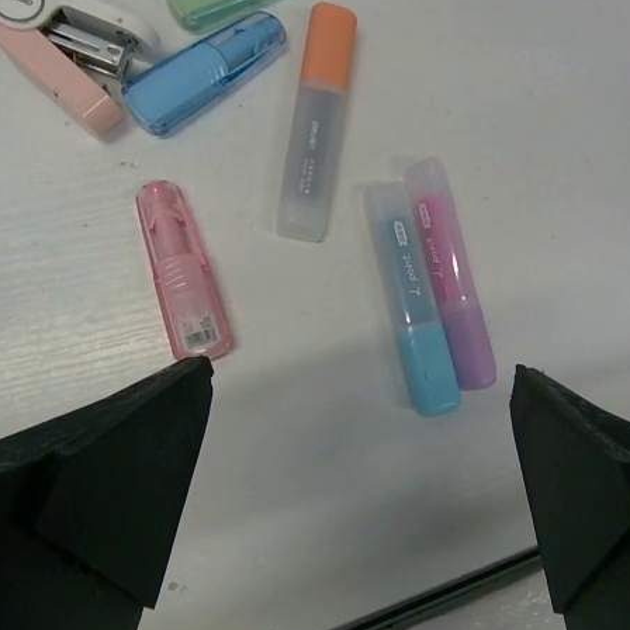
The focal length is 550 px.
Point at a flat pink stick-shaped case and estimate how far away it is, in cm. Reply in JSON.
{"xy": [183, 288], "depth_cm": 24.5}
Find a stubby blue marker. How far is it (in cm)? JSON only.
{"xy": [204, 73], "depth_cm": 25.5}
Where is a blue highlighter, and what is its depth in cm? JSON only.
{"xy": [412, 298], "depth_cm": 26.9}
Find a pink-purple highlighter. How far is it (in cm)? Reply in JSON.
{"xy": [447, 274], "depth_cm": 27.4}
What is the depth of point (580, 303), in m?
0.310
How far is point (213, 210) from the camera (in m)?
0.264
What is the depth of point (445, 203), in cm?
27.9
